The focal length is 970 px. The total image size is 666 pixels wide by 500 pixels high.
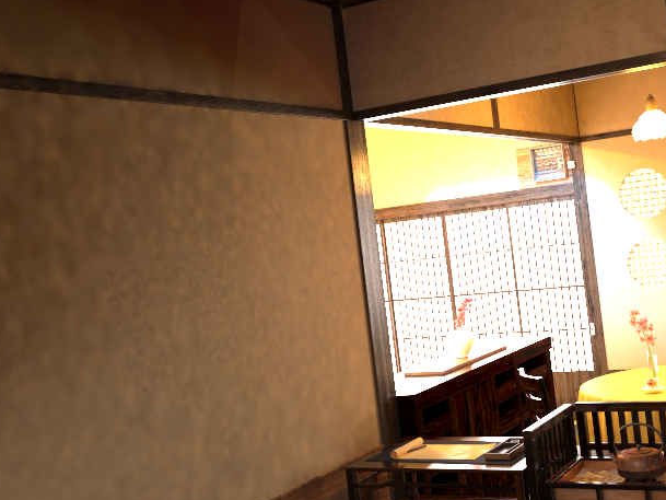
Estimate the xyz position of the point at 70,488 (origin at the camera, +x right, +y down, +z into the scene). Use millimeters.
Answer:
(-872, 793, 3285)

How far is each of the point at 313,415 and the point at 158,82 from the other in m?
1.69

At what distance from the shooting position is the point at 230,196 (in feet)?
13.6

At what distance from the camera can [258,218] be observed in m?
4.31

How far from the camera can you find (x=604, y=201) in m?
8.30

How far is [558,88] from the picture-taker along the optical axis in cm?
802

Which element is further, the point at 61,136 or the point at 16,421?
the point at 61,136

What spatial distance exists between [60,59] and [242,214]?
3.60 feet

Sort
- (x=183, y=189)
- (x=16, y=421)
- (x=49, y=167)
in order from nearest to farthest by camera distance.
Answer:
(x=16, y=421), (x=49, y=167), (x=183, y=189)

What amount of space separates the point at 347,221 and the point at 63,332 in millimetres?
1945

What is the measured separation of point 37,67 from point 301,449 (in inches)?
81.1

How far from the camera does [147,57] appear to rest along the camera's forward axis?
3801 mm

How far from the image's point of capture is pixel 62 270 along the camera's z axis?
11.0 ft

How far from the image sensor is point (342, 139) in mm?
4994

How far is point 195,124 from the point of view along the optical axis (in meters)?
4.01

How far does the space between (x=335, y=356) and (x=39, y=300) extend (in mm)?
1810

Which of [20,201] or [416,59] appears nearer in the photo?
[20,201]

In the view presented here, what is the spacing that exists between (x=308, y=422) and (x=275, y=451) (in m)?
0.29

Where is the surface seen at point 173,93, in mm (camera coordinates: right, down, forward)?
(-635, -624, 3887)

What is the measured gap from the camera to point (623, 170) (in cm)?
819

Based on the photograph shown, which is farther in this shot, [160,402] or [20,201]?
[160,402]

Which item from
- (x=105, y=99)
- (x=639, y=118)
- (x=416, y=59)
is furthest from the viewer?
(x=639, y=118)

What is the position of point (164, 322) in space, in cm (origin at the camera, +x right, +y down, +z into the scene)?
(-64, 28, 374)
